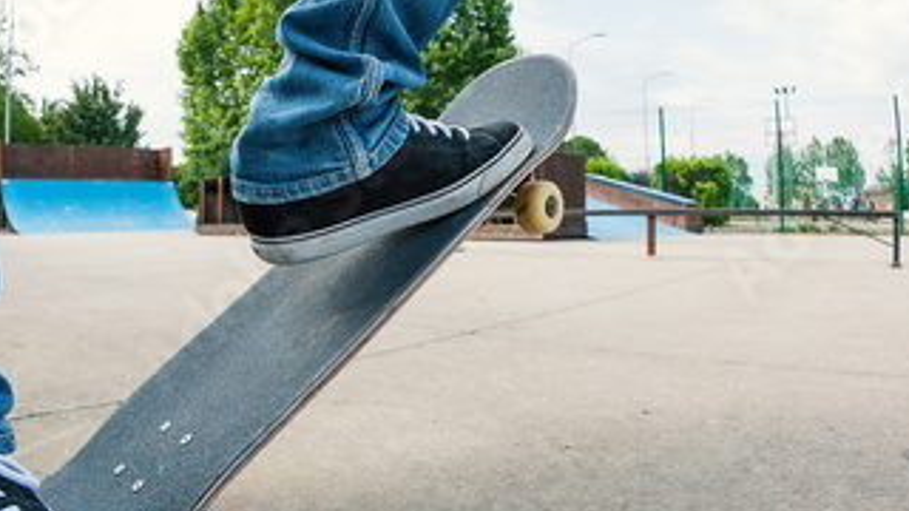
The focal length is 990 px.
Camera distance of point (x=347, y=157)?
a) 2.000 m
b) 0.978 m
b) 0.978 m
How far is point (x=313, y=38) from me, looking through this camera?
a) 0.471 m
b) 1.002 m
b) 1.002 m
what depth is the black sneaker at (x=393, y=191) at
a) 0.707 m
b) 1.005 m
b) 1.005 m
